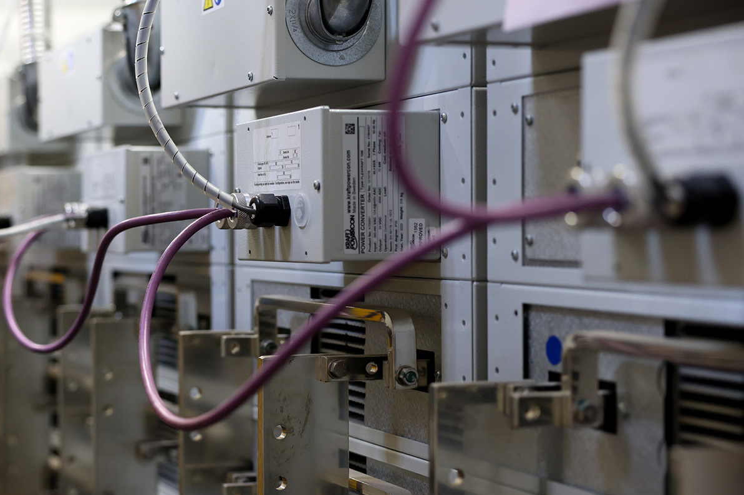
[request] Is the separation between the pink electrical cable at column 92, row 274 and the camera under 2.2m?
[reply] Yes.
[request] Which lies at the greater depth: the metal bracket at column 358, row 313 or the purple electrical cable at column 303, row 331?
[reply] The metal bracket.
[request] What's the camera depth reading for the white metal junction box at column 254, row 34?
[reply] About 1.4m.
[request] If I'm looking through this camera, how far away is the white equipment label at column 371, row 190?
[reply] About 1.3m.
[request] Give me the range from the camera to point column 484, row 183.
[reply] About 1.3m.
[request] Report the depth value at point column 666, row 75.
[reply] About 1.0m.
[request] How far does the camera sit from point column 615, row 466?
[reply] About 1.2m.
